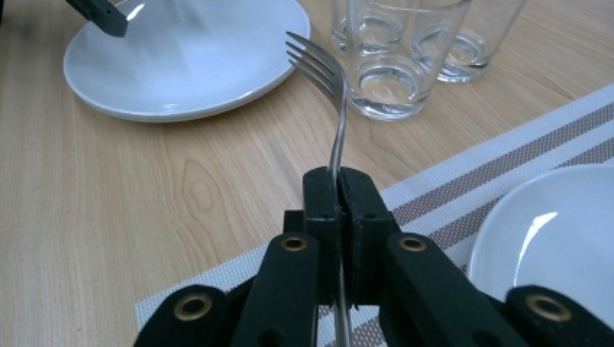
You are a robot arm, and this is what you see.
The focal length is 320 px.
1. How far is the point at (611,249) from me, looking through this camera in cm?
That's 16.4 centimetres.
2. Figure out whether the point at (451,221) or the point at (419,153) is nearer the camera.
The point at (451,221) is the nearer one.
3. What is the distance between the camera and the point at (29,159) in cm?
Looks like 22.0 centimetres.
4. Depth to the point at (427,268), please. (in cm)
It's roughly 6.3 centimetres from the lens.
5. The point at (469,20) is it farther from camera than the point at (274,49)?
No.
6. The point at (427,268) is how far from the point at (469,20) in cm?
Around 21.5 centimetres, point to point.
